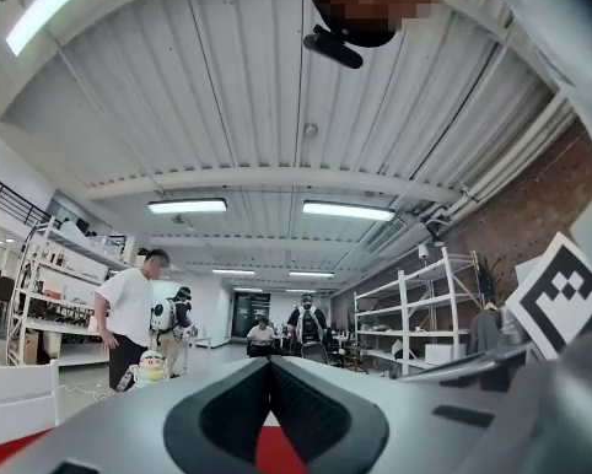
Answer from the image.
Prompt: Checking: how far is point x=262, y=200 from my camera right now in metres? No need to be exact.
Response: About 2.8 m.

Prompt: How far from the camera would you say point x=127, y=161 is in metres? No need to be exact.
Response: About 1.8 m.

Prompt: How far back from the lens is point x=113, y=259 in metres? No need to be exact.
Response: About 2.1 m.

Prompt: Which is at less depth: point x=407, y=229 or point x=291, y=258?
Response: Point x=407, y=229.

